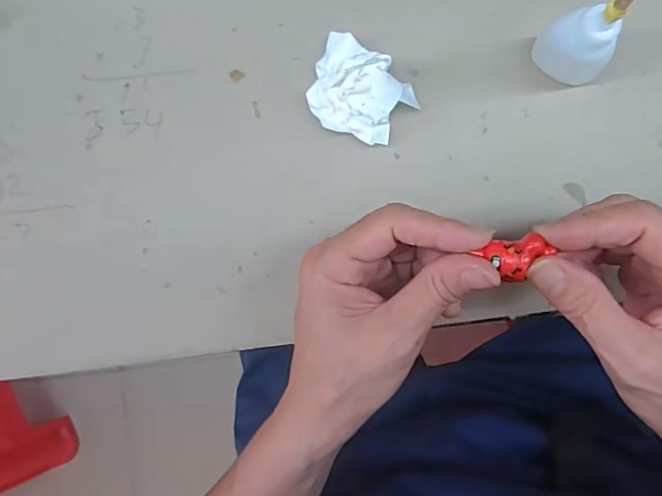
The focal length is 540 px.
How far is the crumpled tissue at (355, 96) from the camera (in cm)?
28.8
